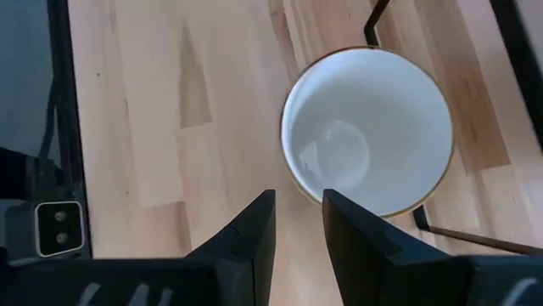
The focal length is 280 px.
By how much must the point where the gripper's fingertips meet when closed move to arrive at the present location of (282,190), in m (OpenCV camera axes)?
(-0.005, 0.016, 0.149)

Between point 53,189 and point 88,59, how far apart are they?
136 millimetres

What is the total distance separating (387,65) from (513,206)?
0.680ft

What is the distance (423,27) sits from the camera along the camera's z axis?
276 mm

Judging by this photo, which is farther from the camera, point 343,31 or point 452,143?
point 343,31

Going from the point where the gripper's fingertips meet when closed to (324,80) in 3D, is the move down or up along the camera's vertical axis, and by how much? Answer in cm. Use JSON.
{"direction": "up", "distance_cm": 6.1}

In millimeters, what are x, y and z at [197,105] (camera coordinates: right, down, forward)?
(-79, -48, 273)

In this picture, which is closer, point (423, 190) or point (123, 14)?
point (423, 190)

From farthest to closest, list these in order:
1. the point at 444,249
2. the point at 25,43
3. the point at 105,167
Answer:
the point at 25,43
the point at 105,167
the point at 444,249

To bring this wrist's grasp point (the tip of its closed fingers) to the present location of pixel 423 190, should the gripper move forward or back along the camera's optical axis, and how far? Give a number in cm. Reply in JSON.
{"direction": "forward", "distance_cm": 3.1}

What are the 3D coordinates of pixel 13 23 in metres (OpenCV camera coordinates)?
(-0.280, -0.139, 0.292)

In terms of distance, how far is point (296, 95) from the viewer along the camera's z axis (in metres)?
0.153

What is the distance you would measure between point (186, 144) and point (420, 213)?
0.751ft

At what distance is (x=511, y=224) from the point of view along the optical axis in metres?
0.247

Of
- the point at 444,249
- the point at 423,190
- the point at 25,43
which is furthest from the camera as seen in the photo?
the point at 25,43

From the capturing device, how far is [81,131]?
0.273 metres

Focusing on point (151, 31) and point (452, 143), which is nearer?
point (452, 143)

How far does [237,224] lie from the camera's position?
7.3cm

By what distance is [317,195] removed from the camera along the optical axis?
14.2 cm

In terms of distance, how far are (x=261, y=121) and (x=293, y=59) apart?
0.071 meters

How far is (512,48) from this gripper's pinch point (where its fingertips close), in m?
0.123

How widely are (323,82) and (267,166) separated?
0.396 feet

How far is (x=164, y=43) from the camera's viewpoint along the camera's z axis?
0.283 meters

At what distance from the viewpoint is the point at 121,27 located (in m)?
0.288

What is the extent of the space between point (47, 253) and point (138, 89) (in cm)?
16.1

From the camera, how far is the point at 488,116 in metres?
0.261

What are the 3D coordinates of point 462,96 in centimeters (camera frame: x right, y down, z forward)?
(18.1, -5.6, 26.5)
